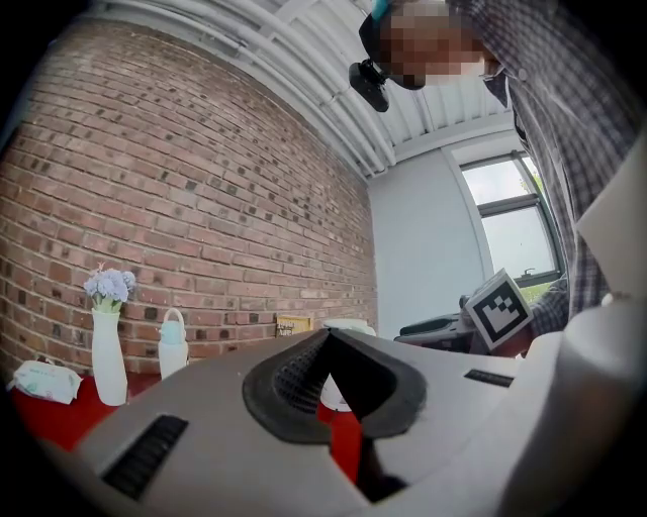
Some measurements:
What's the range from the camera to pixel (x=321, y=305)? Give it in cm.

~90.3 centimetres

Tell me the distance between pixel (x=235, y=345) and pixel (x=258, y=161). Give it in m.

~0.875 metres

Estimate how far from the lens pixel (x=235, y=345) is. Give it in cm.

~49.0 centimetres

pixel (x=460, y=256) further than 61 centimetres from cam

yes

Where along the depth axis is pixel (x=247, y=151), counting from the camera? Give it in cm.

~63.8 centimetres

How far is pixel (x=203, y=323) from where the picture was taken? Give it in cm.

~42.4 centimetres

